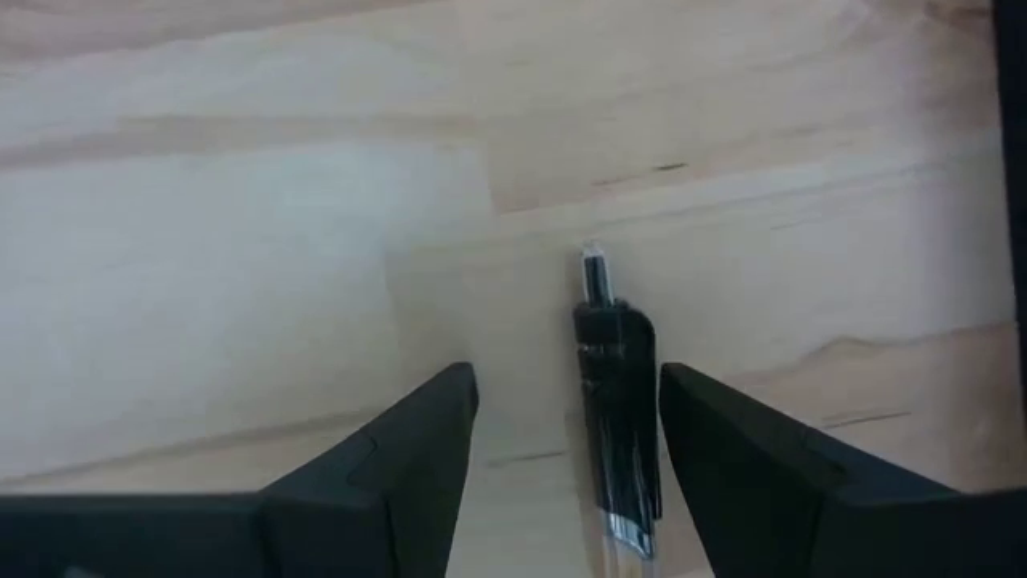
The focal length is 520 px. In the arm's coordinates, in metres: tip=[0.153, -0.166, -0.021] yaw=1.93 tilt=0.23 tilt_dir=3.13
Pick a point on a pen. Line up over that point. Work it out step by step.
Pen: at (618, 403)
Spot straight below the gripper: (565, 380)
Gap right in the image ≈ 0.008 m
Gap up in the image ≈ -0.001 m
Image right, in the arm's axes = (cos(yaw), sin(yaw)) = (cos(1.93), sin(1.93)) = (-0.352, 0.936)
Image up, in the arm's axes = (-sin(yaw), cos(yaw)) = (-0.936, -0.352)
Move = gap right × image right + gap up × image up = 0.008 × (-0.352, 0.936) + (-0.001) × (-0.936, -0.352) = (-0.002, 0.008) m
New position = tip + move = (0.153, -0.166) + (-0.002, 0.008) = (0.151, -0.158) m
Length of the move = √((-0.002)² + 0.008²) = 0.008 m
Lined up before moving (within 0.02 m)? 0.008 < 0.02, so yes
